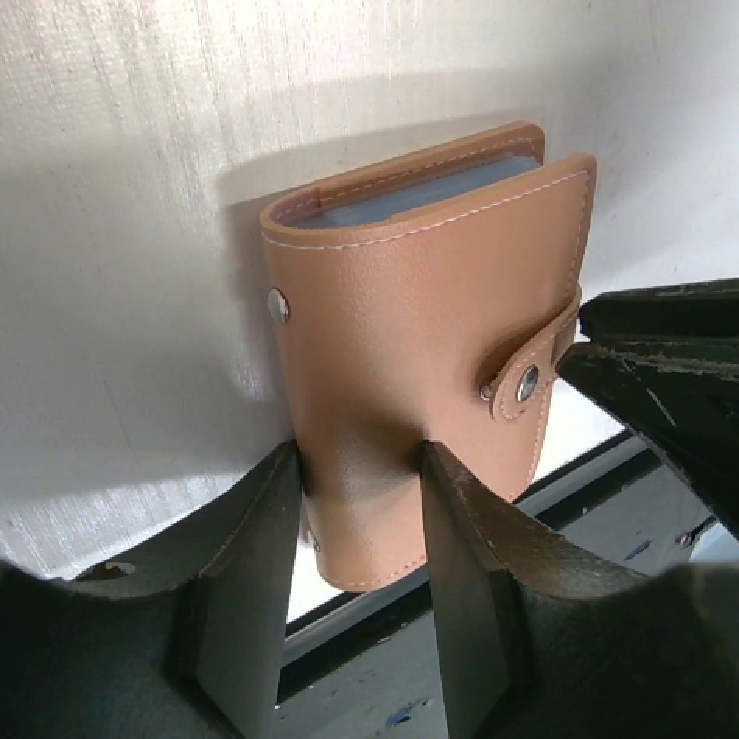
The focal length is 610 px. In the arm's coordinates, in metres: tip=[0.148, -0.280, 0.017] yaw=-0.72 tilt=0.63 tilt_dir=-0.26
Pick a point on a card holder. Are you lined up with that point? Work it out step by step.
Card holder: at (425, 268)
Going straight down, the gripper lands at: (357, 453)
Error right in the picture ≈ 0.009 m
Error up in the picture ≈ 0.050 m
Picture right, in the arm's axes = (cos(yaw), sin(yaw)) = (cos(-0.72), sin(-0.72)) = (0.752, -0.659)
Picture up, in the arm's axes = (-sin(yaw), cos(yaw)) = (0.659, 0.752)
Move = error right × picture right + error up × picture up = 0.009 × (0.752, -0.659) + 0.050 × (0.659, 0.752) = (0.040, 0.032) m
Goal = tip + move = (0.148, -0.280) + (0.040, 0.032) = (0.188, -0.248) m
Length of the move = √(0.040² + 0.032²) = 0.051 m
Lined up (within 0.02 m)? 0.051 ≥ 0.02, so no
